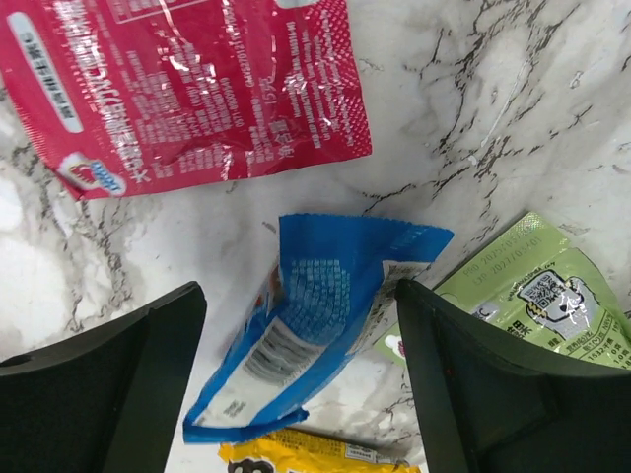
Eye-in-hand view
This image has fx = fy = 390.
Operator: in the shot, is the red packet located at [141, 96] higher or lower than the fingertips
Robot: higher
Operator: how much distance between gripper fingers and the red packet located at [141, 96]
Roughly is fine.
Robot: around 3 in
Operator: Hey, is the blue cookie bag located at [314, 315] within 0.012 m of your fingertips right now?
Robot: no
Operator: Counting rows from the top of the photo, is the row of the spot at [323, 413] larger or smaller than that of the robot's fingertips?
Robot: larger
